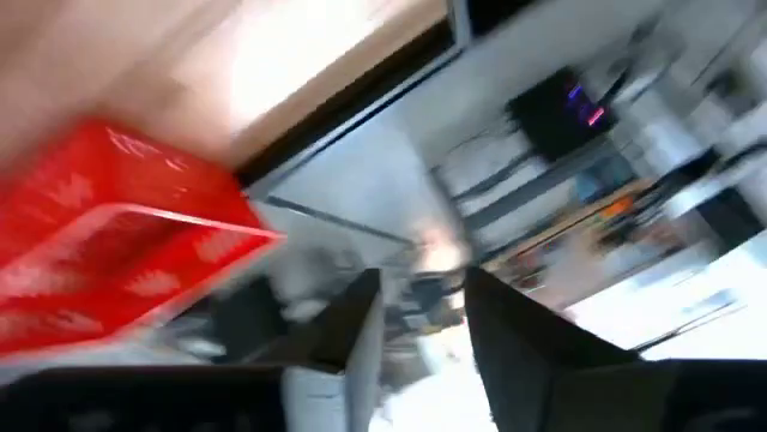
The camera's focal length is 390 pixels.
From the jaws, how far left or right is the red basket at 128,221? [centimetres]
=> Close to 17.1 cm to the left.
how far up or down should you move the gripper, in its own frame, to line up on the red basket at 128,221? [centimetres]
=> It's 3.0 cm down in the gripper's frame.
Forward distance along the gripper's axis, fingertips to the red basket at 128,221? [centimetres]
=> The red basket at 128,221 is 12.3 cm ahead.
